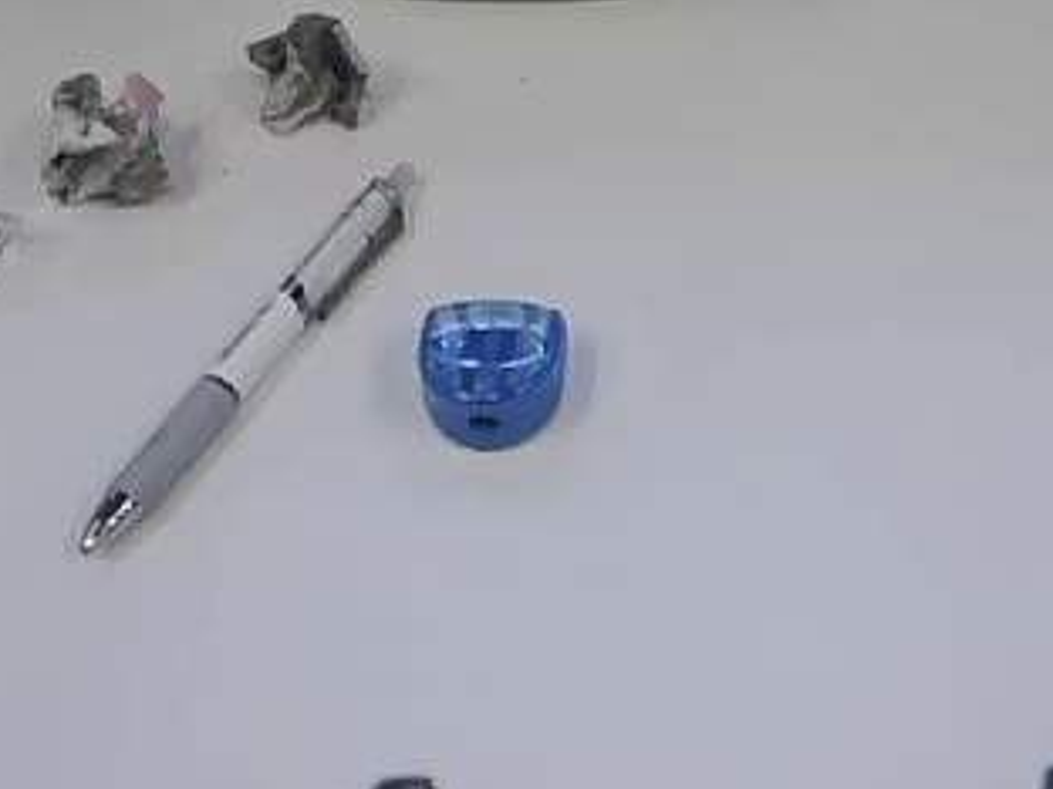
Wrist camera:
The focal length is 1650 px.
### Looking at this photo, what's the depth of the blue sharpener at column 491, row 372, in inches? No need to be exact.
16

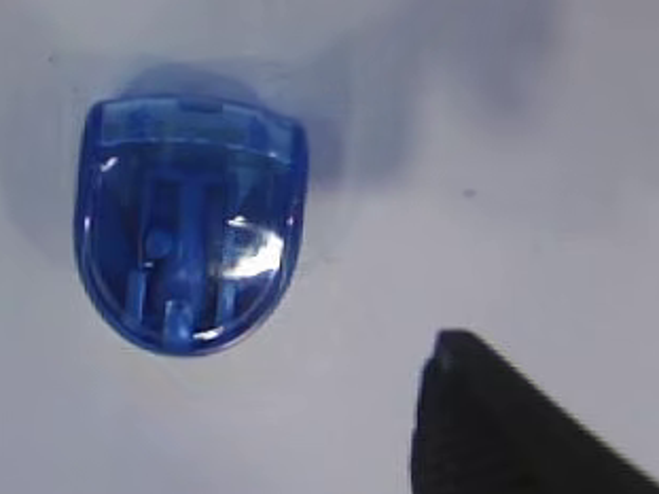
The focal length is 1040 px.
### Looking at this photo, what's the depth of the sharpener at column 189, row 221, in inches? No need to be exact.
6

